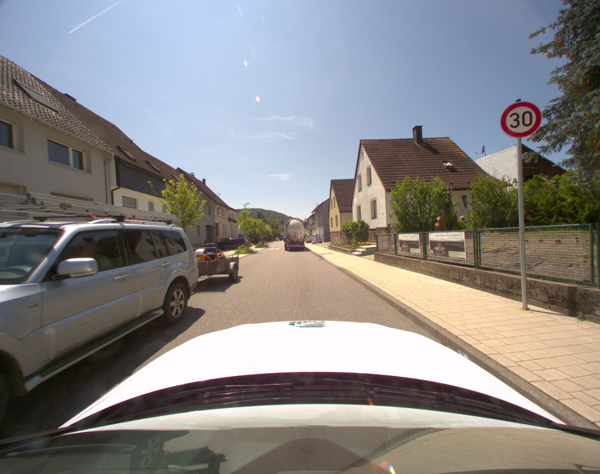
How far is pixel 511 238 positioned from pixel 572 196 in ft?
16.0

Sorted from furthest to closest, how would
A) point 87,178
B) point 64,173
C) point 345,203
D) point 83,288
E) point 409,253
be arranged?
point 345,203, point 87,178, point 64,173, point 409,253, point 83,288

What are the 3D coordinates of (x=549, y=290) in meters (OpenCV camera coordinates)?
(4.03, 0.89, 3.70)

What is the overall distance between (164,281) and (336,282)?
4989 millimetres

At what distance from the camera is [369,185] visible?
1837 centimetres

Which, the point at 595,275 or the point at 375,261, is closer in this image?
the point at 595,275

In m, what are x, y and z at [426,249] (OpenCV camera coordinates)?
(3.90, 0.43, 7.17)

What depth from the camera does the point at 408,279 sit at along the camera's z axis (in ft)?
21.6

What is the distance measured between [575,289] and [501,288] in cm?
122

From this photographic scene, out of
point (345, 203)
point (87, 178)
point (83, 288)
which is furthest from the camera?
point (345, 203)

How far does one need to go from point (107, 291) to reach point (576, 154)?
13.3 metres

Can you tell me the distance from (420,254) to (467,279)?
92.4 inches

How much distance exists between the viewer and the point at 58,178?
437 inches

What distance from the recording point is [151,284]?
3.51 m

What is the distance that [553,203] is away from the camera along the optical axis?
9737 mm

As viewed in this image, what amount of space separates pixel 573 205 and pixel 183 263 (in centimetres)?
1443

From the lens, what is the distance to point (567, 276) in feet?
11.5

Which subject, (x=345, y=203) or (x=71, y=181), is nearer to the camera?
(x=71, y=181)

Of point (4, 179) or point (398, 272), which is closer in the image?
point (398, 272)

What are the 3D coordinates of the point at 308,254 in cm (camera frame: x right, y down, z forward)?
(42, 173, 2102)

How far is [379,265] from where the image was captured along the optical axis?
9.67m

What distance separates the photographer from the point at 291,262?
1416cm

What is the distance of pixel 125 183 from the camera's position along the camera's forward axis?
49.2 ft
